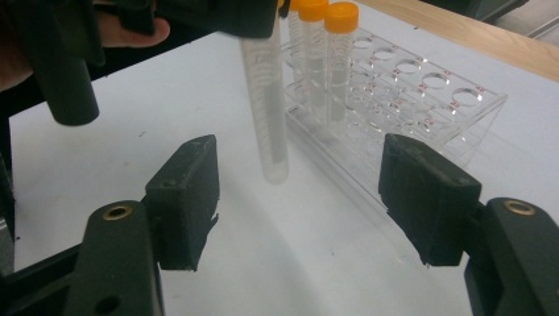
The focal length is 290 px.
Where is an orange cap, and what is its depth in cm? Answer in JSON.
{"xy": [342, 21], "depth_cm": 17.2}
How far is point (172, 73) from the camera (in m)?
0.378
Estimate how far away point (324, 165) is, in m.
0.253
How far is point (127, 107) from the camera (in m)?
0.343
